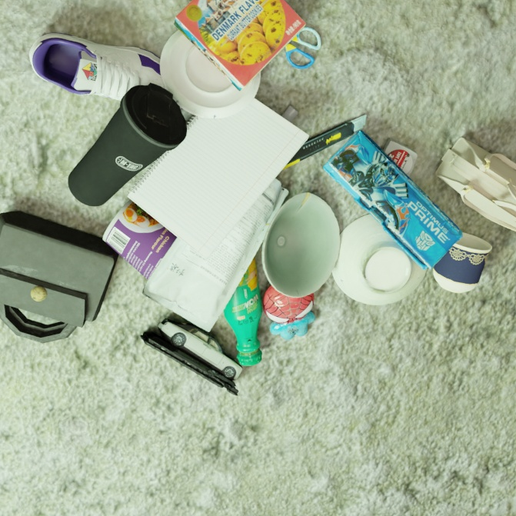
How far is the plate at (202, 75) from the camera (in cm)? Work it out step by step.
Opposite edges: (162, 49), (254, 99)
Physical size: about 16.2 cm
Apparent size = sqrt((254 - 162)^2 + (99 - 49)^2) = 105 px
Focal length: about 710 px
Depth = focal length * physical size / apparent size = 710 * 16.2 / 105 = 109.5 cm
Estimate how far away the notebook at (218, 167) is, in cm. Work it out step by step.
Opposite edges: (267, 106), (166, 228)
Physical size: about 24.5 cm
Apparent size = sqrt((267 - 166)^2 + (228 - 106)^2) = 158 px
Depth = focal length * physical size / apparent size = 710 * 24.5 / 158 = 110.1 cm
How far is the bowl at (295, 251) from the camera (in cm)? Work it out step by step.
Opposite edges: (301, 192), (301, 296)
Physical size: about 17.6 cm
Apparent size = 296 - 192 = 104 px
Depth = focal length * physical size / apparent size = 710 * 17.6 / 104 = 120.2 cm
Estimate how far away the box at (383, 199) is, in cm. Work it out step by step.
Opposite edges: (341, 147), (446, 253)
Physical size: about 24.3 cm
Apparent size = sqrt((446 - 341)^2 + (253 - 147)^2) = 149 px
Depth = focal length * physical size / apparent size = 710 * 24.3 / 149 = 115.8 cm
